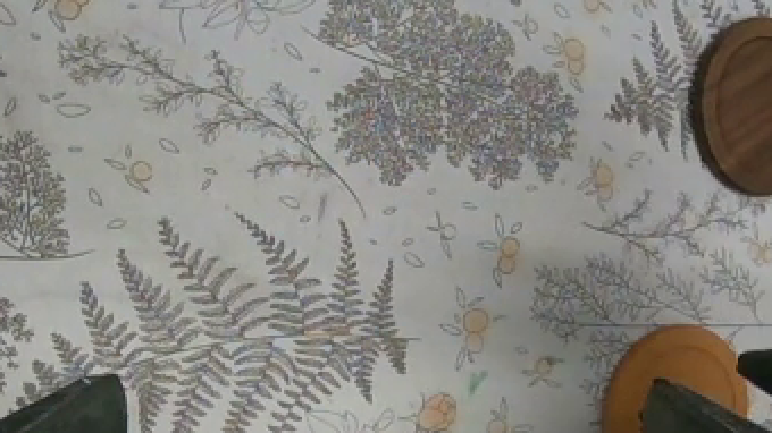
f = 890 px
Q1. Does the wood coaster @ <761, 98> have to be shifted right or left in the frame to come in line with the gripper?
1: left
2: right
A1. 1

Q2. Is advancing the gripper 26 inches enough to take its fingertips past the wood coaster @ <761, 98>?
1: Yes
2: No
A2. 1

